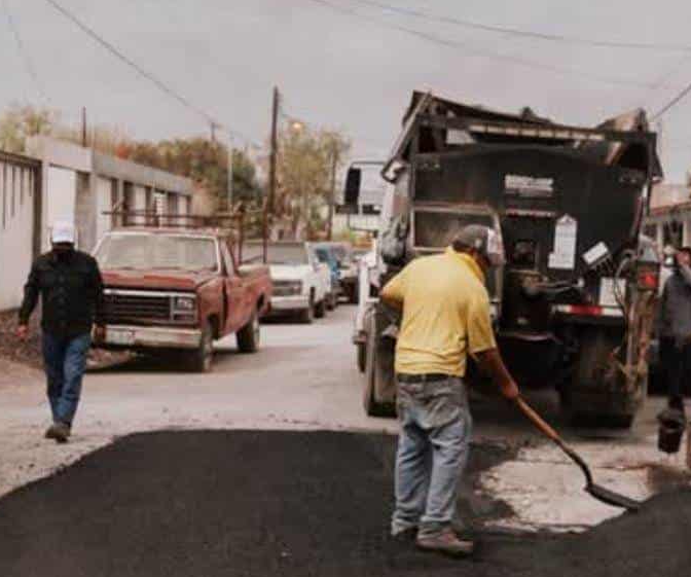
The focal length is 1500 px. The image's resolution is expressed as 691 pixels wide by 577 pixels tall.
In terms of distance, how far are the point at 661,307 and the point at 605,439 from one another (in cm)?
165

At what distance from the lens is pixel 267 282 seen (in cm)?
2589

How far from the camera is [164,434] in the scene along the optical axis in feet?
42.4

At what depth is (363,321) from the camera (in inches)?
660

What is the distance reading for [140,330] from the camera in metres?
19.6

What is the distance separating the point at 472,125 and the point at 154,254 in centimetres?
780

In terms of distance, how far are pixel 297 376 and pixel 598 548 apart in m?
11.3

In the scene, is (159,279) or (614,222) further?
(159,279)

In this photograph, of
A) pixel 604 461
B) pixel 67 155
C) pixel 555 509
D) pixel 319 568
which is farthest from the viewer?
pixel 67 155

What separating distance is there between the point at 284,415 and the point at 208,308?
519 centimetres

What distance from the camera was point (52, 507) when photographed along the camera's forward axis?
31.3ft

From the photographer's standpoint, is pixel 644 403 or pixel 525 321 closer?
pixel 525 321

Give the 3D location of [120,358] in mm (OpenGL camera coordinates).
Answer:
(-3410, -1067, -22992)

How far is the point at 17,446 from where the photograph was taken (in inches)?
498

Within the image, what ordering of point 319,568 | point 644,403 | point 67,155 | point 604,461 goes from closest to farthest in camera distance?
point 319,568
point 604,461
point 644,403
point 67,155

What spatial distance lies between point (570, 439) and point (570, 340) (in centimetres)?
95

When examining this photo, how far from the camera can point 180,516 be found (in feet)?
30.4

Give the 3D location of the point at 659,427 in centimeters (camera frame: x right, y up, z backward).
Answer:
(282, -125, -1328)

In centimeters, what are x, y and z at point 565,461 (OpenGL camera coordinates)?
(186, -146, -1255)

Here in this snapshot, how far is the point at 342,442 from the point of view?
12.7 meters

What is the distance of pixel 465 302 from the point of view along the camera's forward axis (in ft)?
28.0

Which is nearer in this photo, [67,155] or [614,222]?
[614,222]

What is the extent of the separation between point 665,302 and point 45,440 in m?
6.26
